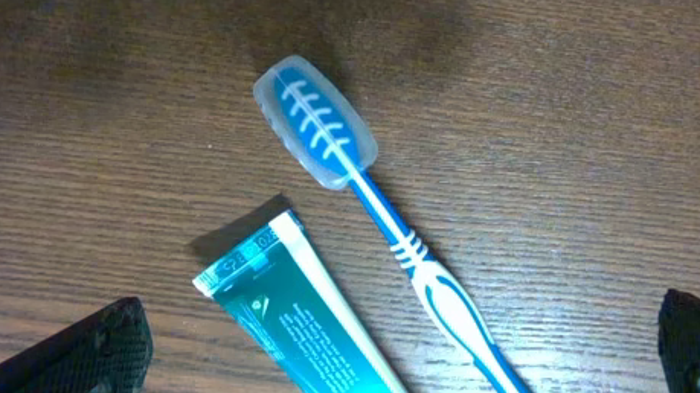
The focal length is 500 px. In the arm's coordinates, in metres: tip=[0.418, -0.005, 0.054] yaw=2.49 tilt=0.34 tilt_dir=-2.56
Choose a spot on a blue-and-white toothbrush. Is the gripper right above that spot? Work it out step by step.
Blue-and-white toothbrush: pixel (317, 124)
Where the gripper would land: (364, 234)
Offset right in the image ≈ -0.013 m
Offset up in the image ≈ 0.037 m
Image right, in the arm's axes = (cos(yaw), sin(yaw)) = (cos(2.49), sin(2.49)) = (-0.795, 0.606)
Image up, in the arm's axes = (-sin(yaw), cos(yaw)) = (-0.606, -0.795)
Move = offset right * image right + offset up * image up = -0.013 * (-0.795, 0.606) + 0.037 * (-0.606, -0.795) = (-0.012, -0.037) m
New position = tip + move = (0.418, -0.005) + (-0.012, -0.037) = (0.406, -0.042) m
Length of the move = sqrt((-0.012)^2 + (-0.037)^2) = 0.039 m
Lined up (within 0.02 m)? 0.039 >= 0.02, so no
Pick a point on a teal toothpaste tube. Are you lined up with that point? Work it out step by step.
Teal toothpaste tube: pixel (270, 284)
Where the gripper would land: (364, 234)
Offset right in the image ≈ -0.028 m
Offset up in the image ≈ -0.011 m
Image right, in the arm's axes = (cos(yaw), sin(yaw)) = (cos(2.49), sin(2.49)) = (-0.795, 0.606)
Image up, in the arm's axes = (-sin(yaw), cos(yaw)) = (-0.606, -0.795)
Move = offset right * image right + offset up * image up = -0.028 * (-0.795, 0.606) + (-0.011) * (-0.606, -0.795) = (0.029, -0.008) m
New position = tip + move = (0.418, -0.005) + (0.029, -0.008) = (0.447, -0.013) m
Length of the move = sqrt(0.029^2 + (-0.008)^2) = 0.030 m
Lined up (within 0.02 m)? 0.030 >= 0.02, so no
